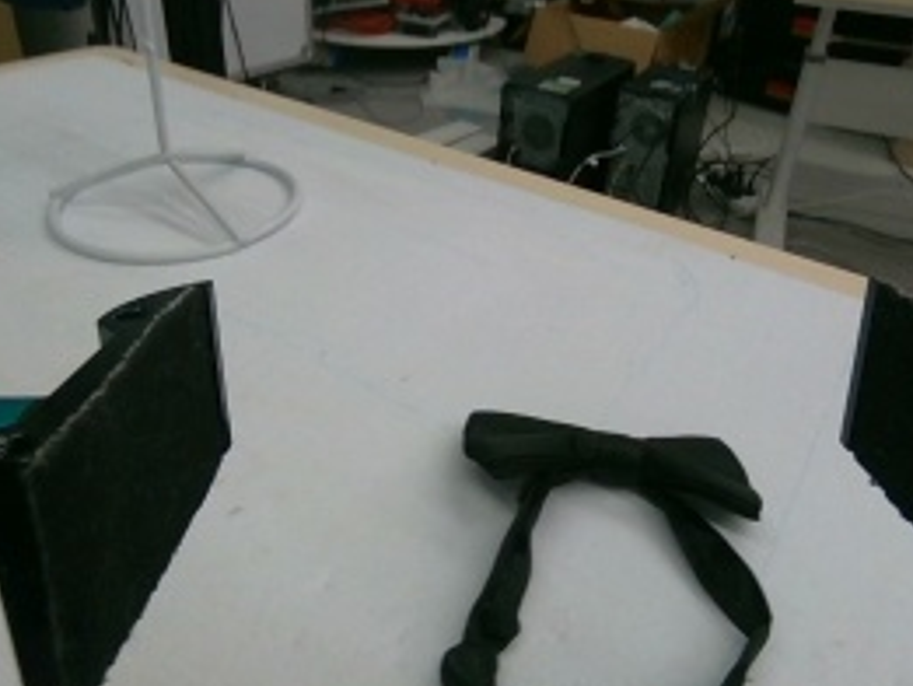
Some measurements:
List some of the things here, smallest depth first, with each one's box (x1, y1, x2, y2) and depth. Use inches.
- white wire stand: [45, 35, 301, 266], 17.1 in
- black computer speaker: [500, 52, 633, 178], 64.0 in
- black computer speaker: [605, 66, 710, 214], 67.6 in
- white desk: [315, 14, 507, 49], 111.9 in

